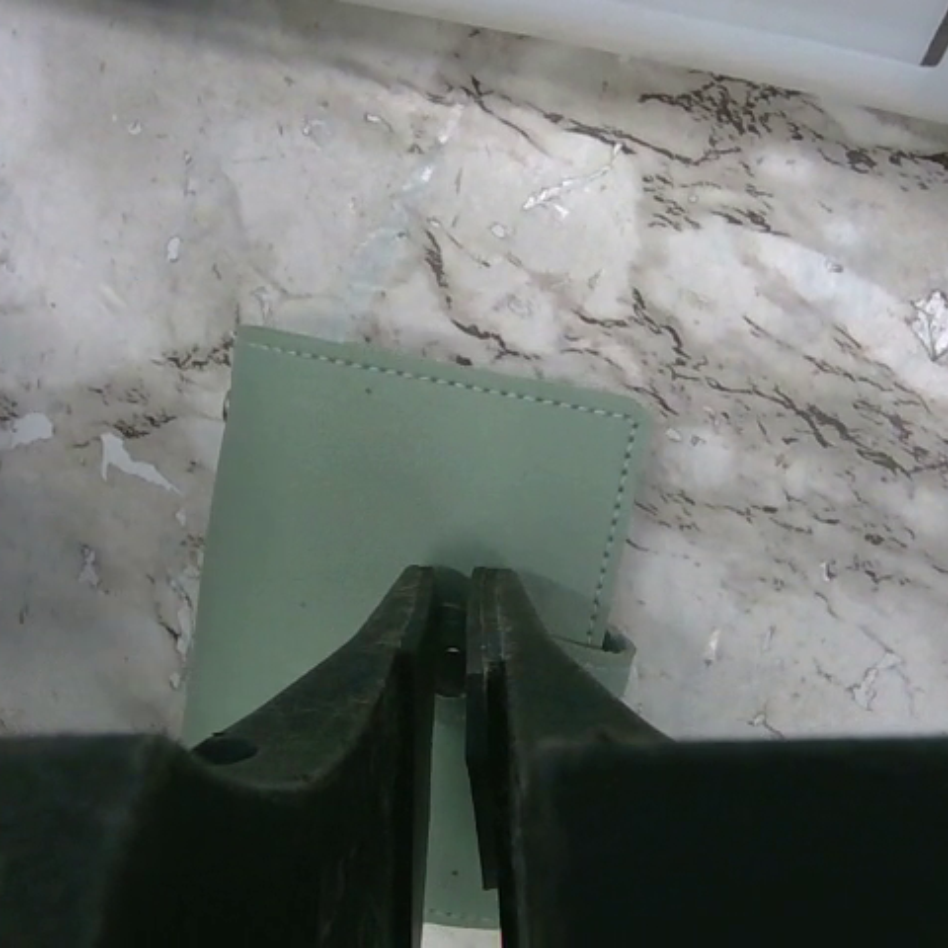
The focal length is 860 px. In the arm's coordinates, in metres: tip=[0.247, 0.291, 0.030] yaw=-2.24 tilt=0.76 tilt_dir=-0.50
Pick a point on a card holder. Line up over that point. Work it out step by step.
Card holder: at (415, 484)
Going straight down, the gripper lands at: (478, 560)
Error right in the picture ≈ -0.009 m
Error up in the picture ≈ 0.017 m
Picture right, in the arm's axes = (cos(yaw), sin(yaw)) = (cos(-2.24), sin(-2.24)) = (-0.620, -0.784)
Picture up, in the arm's axes = (-sin(yaw), cos(yaw)) = (0.784, -0.620)
Move = error right * picture right + error up * picture up = -0.009 * (-0.620, -0.784) + 0.017 * (0.784, -0.620) = (0.019, -0.003) m
Goal = tip + move = (0.247, 0.291) + (0.019, -0.003) = (0.266, 0.288) m
Distance to move = sqrt(0.019^2 + (-0.003)^2) = 0.019 m
Lined up already (within 0.02 m)? 0.019 < 0.02, so yes
